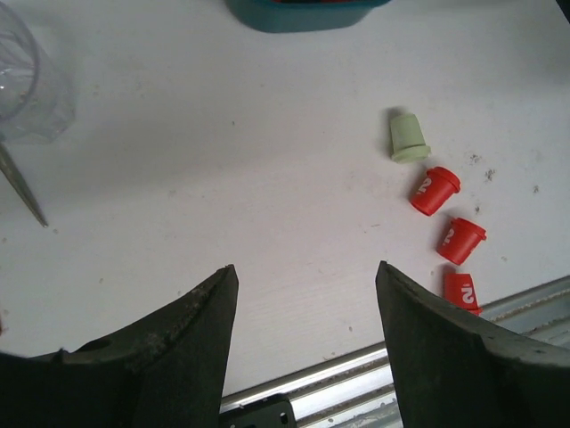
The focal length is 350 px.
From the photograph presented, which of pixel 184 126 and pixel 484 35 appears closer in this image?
pixel 184 126

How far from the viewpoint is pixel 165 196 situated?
307mm

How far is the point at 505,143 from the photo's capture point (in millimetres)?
384

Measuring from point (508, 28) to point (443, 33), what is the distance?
0.086 m

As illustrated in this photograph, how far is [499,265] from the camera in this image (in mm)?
385

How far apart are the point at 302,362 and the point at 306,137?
0.711ft

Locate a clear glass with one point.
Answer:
(27, 80)

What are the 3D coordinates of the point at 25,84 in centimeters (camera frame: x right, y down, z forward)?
(-21.0, -10.5, 27.8)

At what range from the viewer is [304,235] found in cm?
33.5

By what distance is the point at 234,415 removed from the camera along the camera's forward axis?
12.31 inches

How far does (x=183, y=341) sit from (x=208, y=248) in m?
0.240

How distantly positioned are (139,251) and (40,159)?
0.357 ft

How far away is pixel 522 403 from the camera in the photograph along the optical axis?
5.6 cm

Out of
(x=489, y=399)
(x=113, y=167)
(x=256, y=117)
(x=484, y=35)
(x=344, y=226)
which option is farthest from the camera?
(x=484, y=35)

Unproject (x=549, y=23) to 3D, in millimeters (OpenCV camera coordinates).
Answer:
(306, -222, 401)

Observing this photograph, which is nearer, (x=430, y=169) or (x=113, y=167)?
(x=113, y=167)

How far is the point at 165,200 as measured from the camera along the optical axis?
12.08 inches

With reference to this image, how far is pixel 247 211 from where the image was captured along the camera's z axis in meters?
0.323
